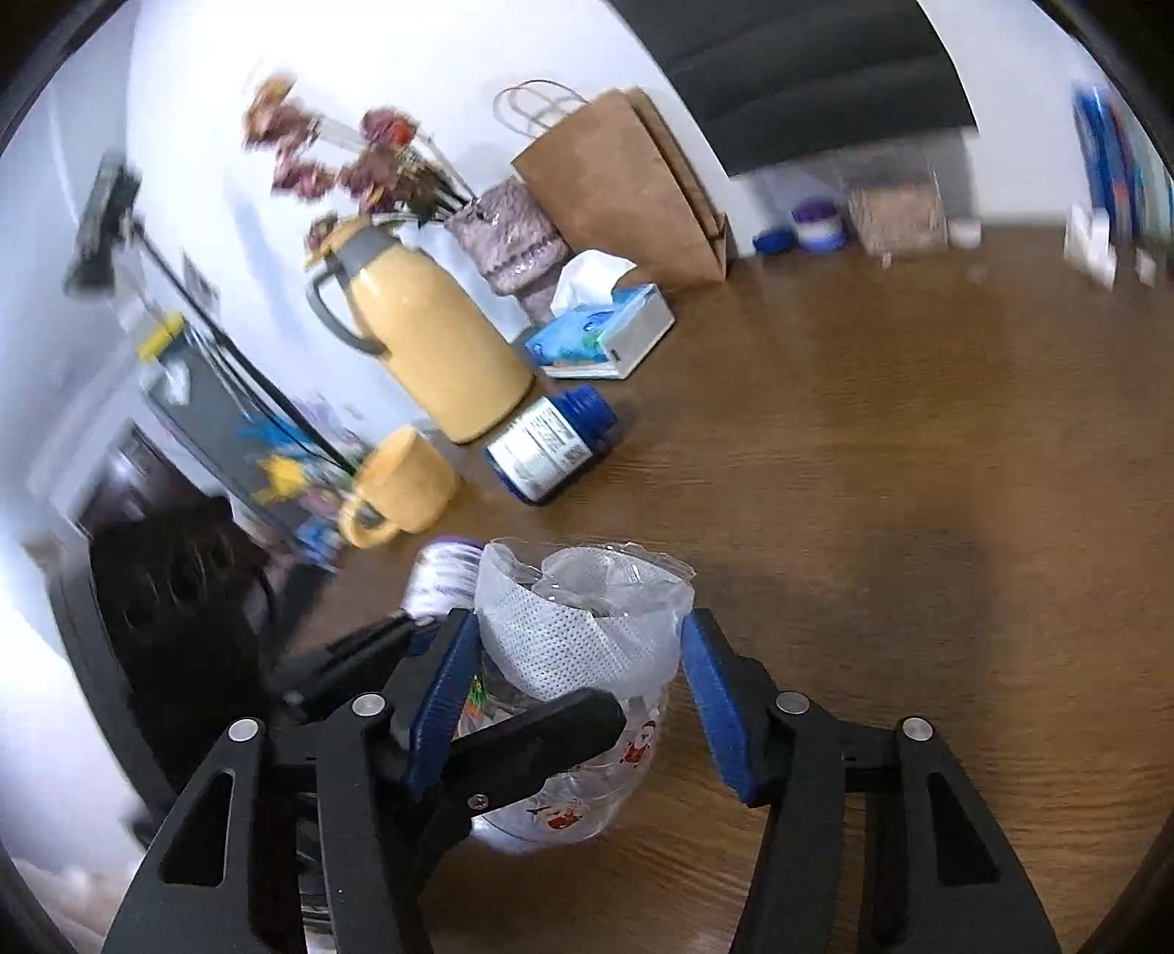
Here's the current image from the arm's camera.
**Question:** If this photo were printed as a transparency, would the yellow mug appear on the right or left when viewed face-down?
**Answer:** Right.

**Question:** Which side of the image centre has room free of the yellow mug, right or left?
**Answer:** Right.

